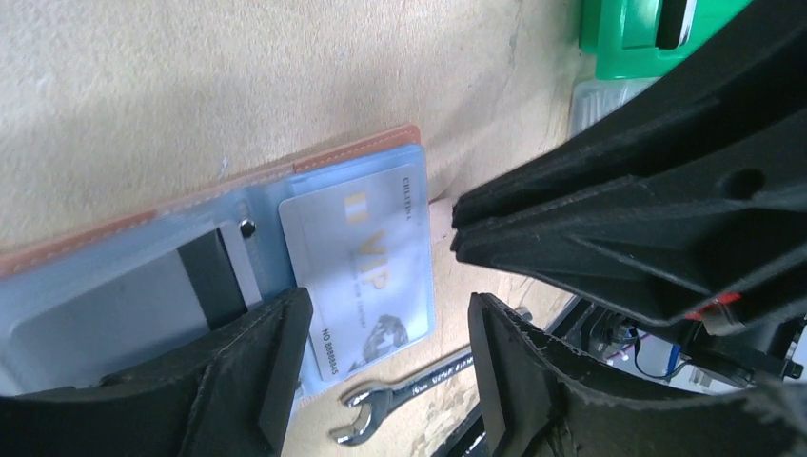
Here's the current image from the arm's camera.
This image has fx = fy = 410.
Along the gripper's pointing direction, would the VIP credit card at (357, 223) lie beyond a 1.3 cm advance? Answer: yes
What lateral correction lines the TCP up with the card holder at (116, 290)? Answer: Just about 0.071 m to the left.
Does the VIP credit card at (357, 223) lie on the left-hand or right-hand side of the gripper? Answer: left
